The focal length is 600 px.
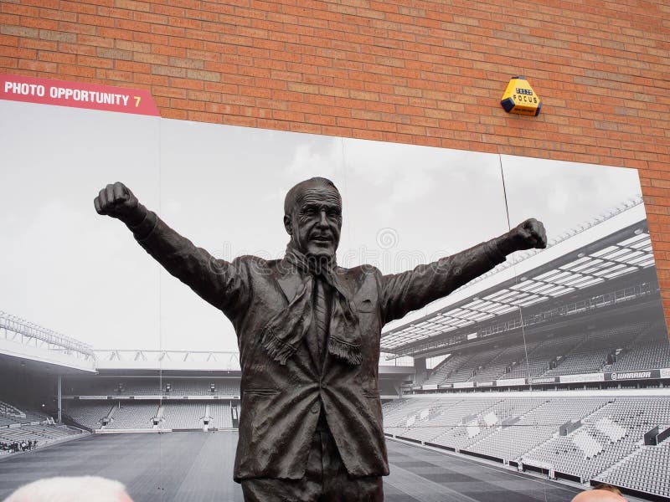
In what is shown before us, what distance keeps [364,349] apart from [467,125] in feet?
8.37

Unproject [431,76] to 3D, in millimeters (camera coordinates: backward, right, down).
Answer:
(-4016, 647, -1168)

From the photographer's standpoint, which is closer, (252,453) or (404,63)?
(252,453)

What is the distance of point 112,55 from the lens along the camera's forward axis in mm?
3385

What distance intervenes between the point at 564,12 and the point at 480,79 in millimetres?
995

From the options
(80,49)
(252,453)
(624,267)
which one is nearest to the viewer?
(252,453)

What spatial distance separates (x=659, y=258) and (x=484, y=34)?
1977 mm

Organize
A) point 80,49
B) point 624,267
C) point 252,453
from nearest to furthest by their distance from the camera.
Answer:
1. point 252,453
2. point 80,49
3. point 624,267

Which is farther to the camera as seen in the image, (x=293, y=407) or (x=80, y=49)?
(x=80, y=49)

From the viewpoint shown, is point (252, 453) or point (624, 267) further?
point (624, 267)

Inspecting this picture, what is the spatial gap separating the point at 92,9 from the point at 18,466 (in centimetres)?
247

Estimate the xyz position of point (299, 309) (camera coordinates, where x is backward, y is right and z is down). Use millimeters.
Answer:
(-1827, -108, 177)

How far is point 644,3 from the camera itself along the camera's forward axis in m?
4.73

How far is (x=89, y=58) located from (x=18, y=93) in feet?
1.37

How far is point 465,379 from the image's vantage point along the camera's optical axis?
368cm

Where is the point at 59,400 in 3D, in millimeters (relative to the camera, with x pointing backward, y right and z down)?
(-2996, -1374, 746)

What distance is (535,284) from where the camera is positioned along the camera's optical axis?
3.87 meters

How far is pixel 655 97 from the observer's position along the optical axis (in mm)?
4527

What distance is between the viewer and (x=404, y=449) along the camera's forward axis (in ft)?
11.2

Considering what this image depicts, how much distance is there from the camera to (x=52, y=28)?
334cm

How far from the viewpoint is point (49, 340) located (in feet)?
9.72

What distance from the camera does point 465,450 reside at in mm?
3521

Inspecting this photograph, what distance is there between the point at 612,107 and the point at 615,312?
1552 millimetres
